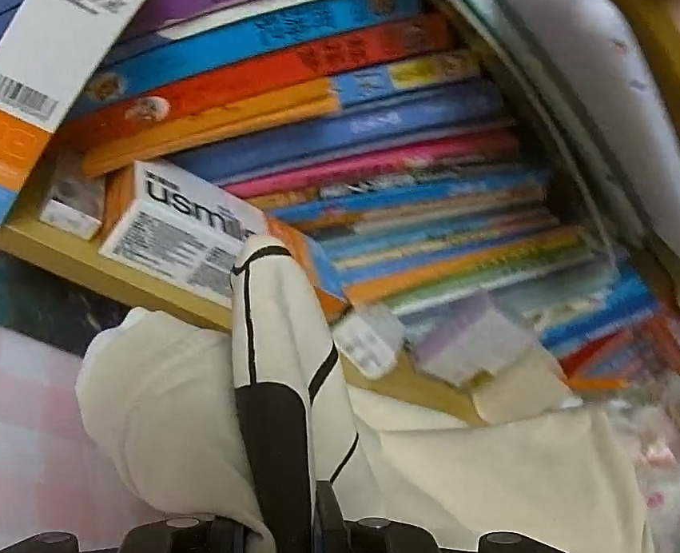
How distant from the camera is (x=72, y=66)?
0.211 metres

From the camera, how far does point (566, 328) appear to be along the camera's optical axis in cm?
51.8

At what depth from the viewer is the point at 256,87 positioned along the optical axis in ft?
1.028

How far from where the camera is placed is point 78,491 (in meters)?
0.229

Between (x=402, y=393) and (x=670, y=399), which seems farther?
(x=670, y=399)

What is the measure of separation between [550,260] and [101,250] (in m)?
0.337

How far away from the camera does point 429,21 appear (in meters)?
0.315

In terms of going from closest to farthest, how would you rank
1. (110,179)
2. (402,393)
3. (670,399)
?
(110,179) < (402,393) < (670,399)

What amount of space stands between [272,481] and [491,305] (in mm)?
345

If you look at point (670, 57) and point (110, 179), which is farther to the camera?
point (110, 179)

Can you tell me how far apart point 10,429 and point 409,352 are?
0.311 meters

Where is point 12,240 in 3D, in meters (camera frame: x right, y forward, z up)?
(-0.155, 0.257, 0.021)

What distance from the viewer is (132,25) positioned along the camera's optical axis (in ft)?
0.898

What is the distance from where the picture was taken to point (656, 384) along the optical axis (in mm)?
589

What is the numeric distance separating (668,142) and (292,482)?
0.815ft

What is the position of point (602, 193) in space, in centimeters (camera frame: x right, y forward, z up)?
(16.5, 34.9, 5.5)

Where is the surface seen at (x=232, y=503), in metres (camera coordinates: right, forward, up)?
(-0.022, 0.115, -0.046)

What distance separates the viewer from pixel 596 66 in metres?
0.238

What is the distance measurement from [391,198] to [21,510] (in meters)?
0.277

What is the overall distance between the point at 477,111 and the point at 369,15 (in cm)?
9.3

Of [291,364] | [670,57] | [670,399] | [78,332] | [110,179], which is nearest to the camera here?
[291,364]

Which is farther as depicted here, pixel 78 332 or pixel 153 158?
pixel 78 332

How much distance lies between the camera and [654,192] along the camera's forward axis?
30.3cm
